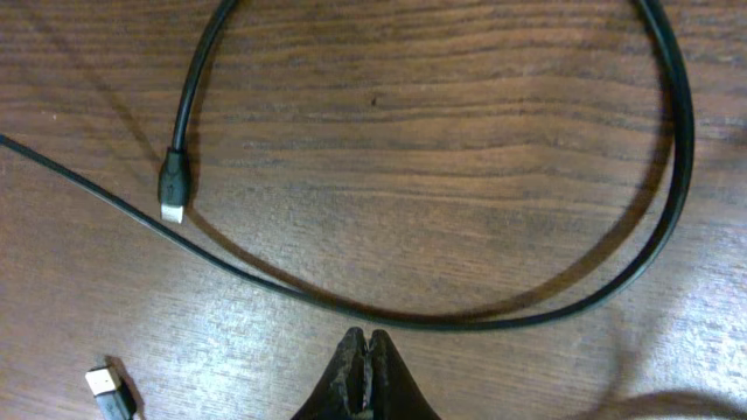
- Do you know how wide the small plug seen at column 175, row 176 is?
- 1.1 cm
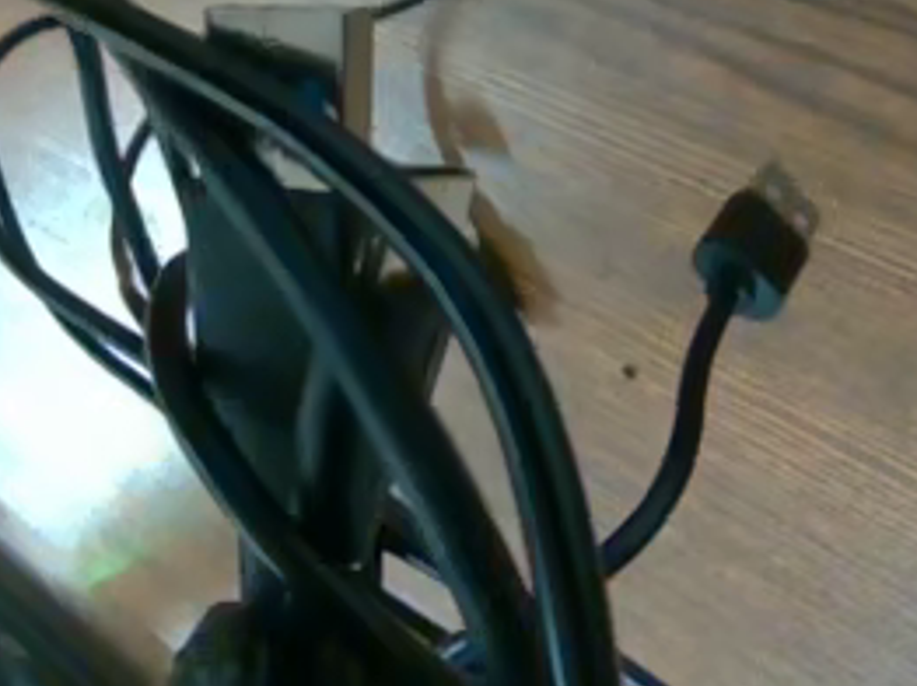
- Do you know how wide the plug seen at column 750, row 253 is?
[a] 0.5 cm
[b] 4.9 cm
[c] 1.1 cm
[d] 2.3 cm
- d
